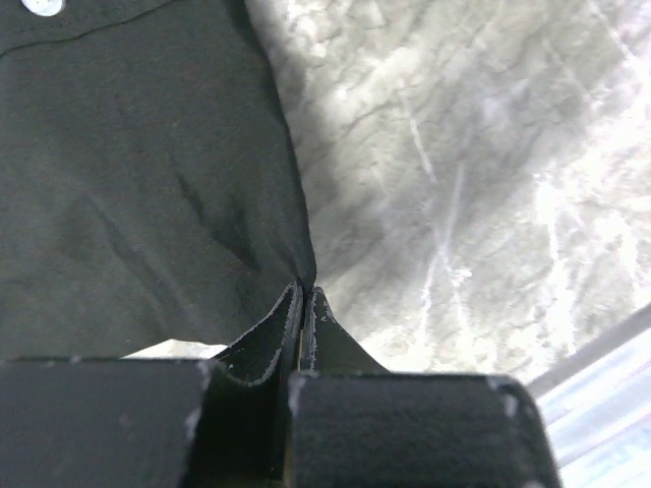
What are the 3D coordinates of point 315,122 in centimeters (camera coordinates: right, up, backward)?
(-0.4, 5.6, -18.0)

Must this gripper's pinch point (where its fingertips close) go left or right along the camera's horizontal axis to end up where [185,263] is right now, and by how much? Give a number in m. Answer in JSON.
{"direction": "left", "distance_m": 0.060}

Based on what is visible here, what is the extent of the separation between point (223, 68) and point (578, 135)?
0.16m

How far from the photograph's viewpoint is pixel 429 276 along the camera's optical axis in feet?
0.65

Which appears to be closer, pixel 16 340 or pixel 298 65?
pixel 298 65

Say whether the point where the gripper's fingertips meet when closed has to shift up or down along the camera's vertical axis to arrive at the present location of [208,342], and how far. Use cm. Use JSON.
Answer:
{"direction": "down", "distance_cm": 3.1}

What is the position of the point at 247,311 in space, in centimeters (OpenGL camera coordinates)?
(-3.8, -3.2, -19.6)

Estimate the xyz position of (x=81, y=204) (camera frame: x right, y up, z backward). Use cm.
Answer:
(-11.3, 1.9, -18.4)

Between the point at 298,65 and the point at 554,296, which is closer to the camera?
the point at 298,65

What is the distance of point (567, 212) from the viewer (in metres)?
0.19

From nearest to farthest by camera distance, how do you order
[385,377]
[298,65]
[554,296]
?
[385,377]
[298,65]
[554,296]

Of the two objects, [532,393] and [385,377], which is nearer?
[385,377]

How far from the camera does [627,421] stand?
217mm

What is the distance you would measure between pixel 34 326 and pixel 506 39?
26.3 cm

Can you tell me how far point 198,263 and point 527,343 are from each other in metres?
0.17

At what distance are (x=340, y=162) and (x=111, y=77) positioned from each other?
0.349ft

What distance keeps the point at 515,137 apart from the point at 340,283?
4.19 inches

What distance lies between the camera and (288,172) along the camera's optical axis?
0.18 meters

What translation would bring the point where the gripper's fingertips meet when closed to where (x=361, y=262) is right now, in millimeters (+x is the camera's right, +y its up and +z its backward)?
(24, 10, -48)

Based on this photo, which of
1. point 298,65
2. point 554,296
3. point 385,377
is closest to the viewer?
point 385,377

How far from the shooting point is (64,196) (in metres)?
0.18

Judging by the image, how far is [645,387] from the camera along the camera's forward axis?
212 mm

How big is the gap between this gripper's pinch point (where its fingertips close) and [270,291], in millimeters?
50

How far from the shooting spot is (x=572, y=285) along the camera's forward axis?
199 millimetres

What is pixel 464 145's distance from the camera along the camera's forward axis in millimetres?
182

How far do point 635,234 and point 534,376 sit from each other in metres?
0.09

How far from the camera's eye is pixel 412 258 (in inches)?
7.73
